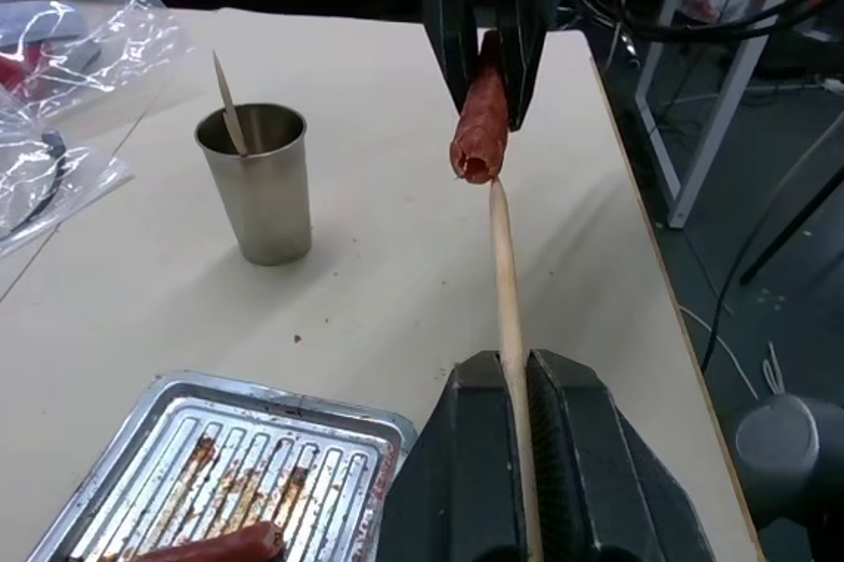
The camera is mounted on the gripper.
Which way should the brushed metal cup slide to get farther from the centre of the photo, left or right? Answer: left
If you stood beside the camera facing the same way as the lens, which side is the brushed metal cup on, left or right? Answer: left
